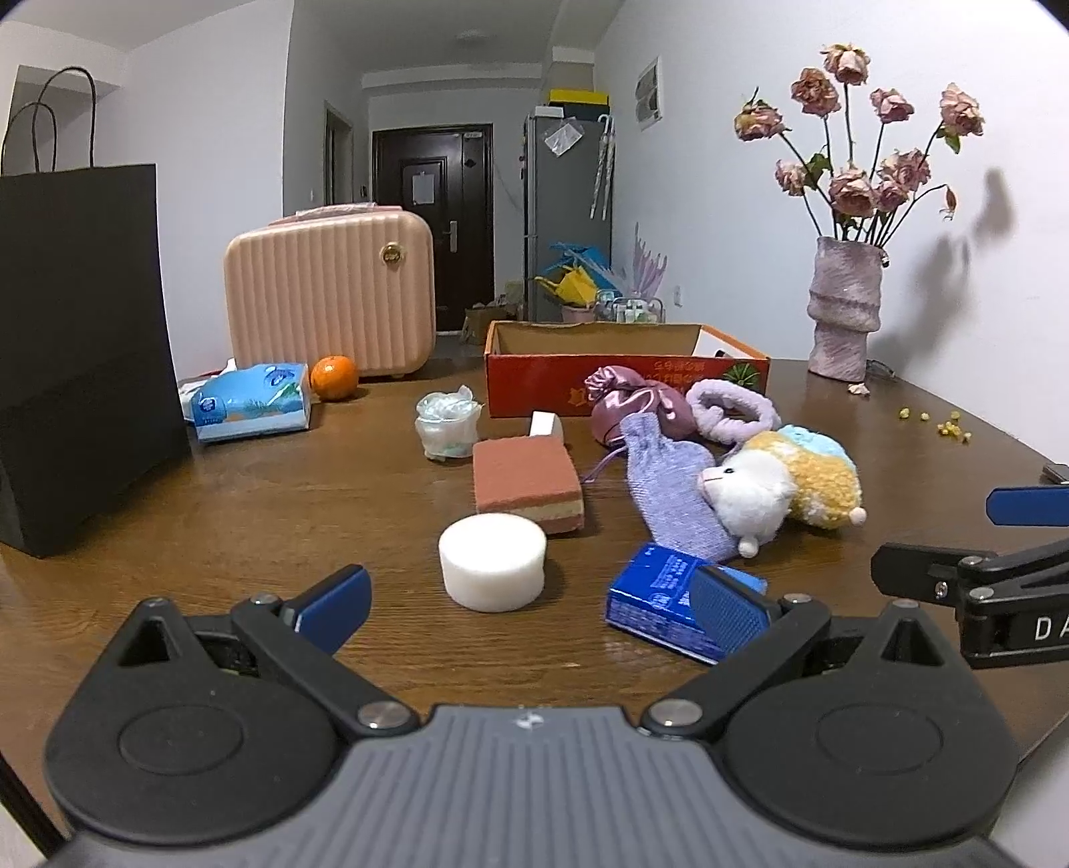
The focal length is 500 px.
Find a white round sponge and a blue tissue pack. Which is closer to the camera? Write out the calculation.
White round sponge: at (492, 555), depth ~ 26.3 cm
Blue tissue pack: at (647, 604), depth ~ 23.3 cm
Comparison: 23.3 < 26.3
Answer: blue tissue pack
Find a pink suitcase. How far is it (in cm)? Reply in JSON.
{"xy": [339, 278], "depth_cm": 61.3}
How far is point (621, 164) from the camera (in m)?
2.646
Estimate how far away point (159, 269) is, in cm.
40.0
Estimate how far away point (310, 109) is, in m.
2.485
